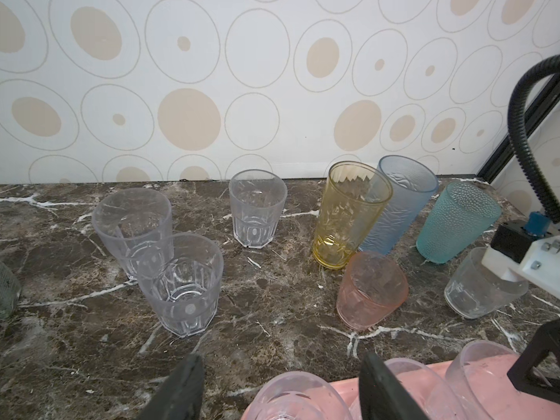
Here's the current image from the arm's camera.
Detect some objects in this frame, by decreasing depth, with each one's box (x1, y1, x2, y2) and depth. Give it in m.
1. yellow cup: [313, 161, 393, 269]; 0.403 m
2. clear plastic cup: [359, 155, 439, 255]; 0.381 m
3. clear plastic cup: [417, 181, 501, 264]; 0.376 m
4. clear plastic cup: [444, 247, 529, 319]; 0.356 m

